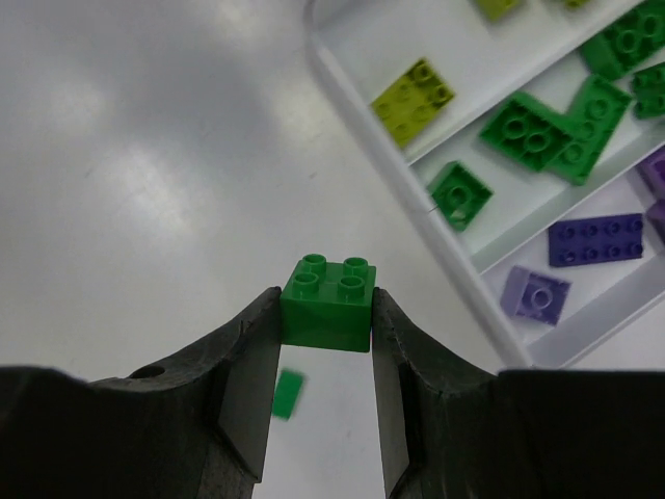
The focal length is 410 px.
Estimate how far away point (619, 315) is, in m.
0.262
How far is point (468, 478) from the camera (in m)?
0.044
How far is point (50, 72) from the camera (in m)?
0.248
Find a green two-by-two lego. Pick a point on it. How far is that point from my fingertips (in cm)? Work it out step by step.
Where the fingertips would meet: pixel (325, 298), depth ~ 14.9 cm
Green two-by-two lego: pixel (329, 301), depth ~ 13.6 cm
Forward = object depth - fingertip depth = 13.6 - 14.9 = -1.3 cm
Right of the fingertips ~ 0.2 cm
Down from the fingertips ~ 0.0 cm
Total distance = sqrt(forward**2 + right**2 + down**2) = sqrt((-1.3)**2 + 0.2**2 + 0.0**2) = 1.3 cm
